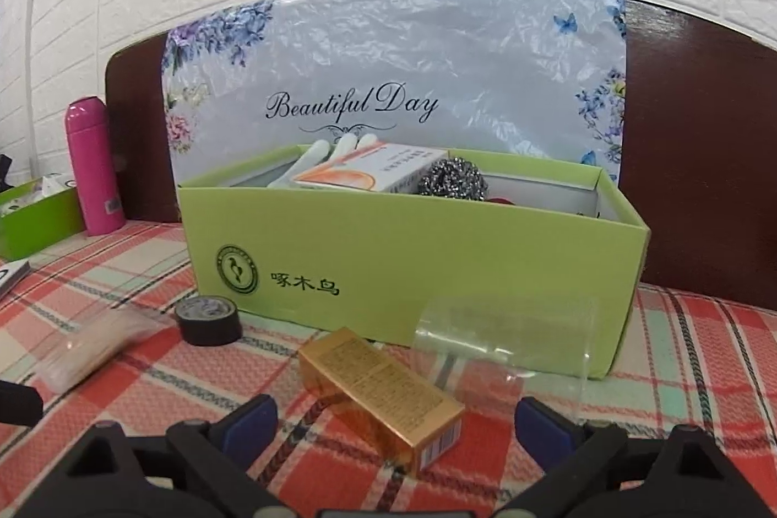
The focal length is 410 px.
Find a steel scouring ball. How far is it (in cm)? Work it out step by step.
Position in the image: (451, 178)
Edge pixels: (422, 175), (485, 181)
Size in the image = √((485 − 422)² + (181 − 175)²) = 63 px
Real size ≈ 3.8 cm
Distance = focal length × real size ÷ size in the image = 410 × 3.8 ÷ 63 = 24.7 cm
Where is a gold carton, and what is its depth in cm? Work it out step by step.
Position in the image: (382, 393)
Edge pixels: (353, 429), (400, 362)
Size in the image = √((400 − 353)² + (429 − 362)²) = 82 px
Real size ≈ 3.7 cm
Distance = focal length × real size ÷ size in the image = 410 × 3.7 ÷ 82 = 18.5 cm
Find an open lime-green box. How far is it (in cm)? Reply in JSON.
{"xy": [410, 269], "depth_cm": 20.7}
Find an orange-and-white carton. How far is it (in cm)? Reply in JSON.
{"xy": [377, 170], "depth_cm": 25.3}
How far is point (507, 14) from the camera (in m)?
0.26
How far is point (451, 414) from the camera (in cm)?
16.1
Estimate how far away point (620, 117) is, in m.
0.27
